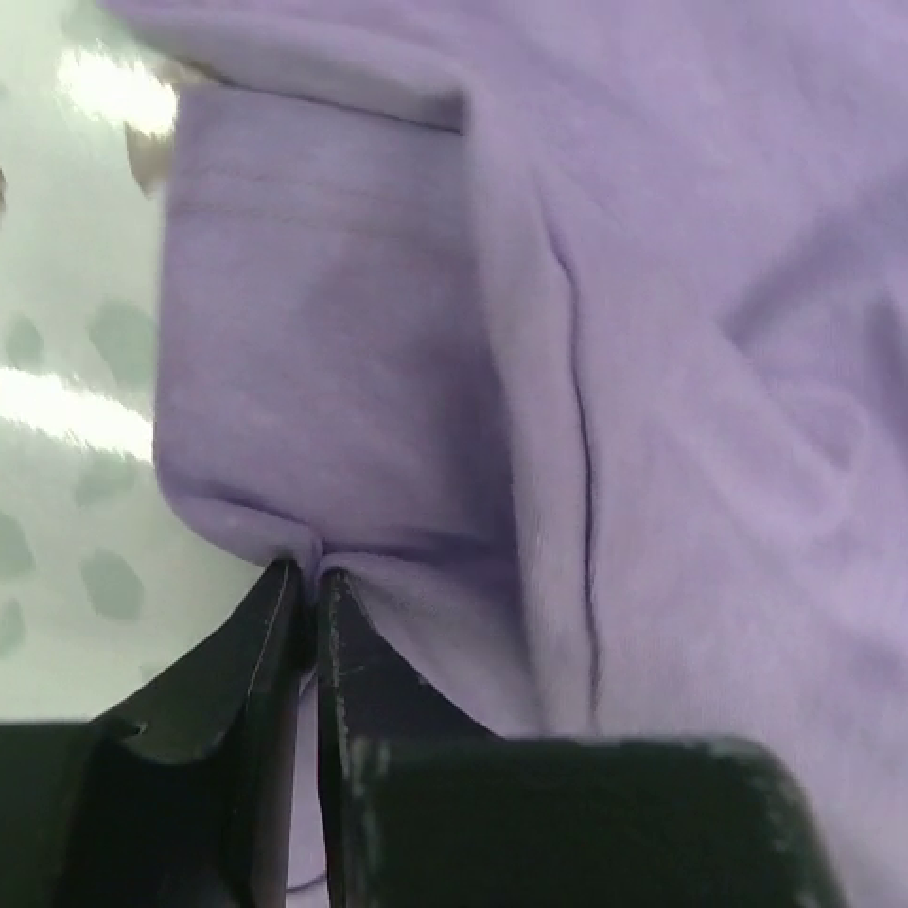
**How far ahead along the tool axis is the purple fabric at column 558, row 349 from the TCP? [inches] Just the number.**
1.0

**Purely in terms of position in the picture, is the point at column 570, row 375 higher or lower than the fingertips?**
higher

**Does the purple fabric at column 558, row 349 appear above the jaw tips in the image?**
yes

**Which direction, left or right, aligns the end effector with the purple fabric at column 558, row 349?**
right

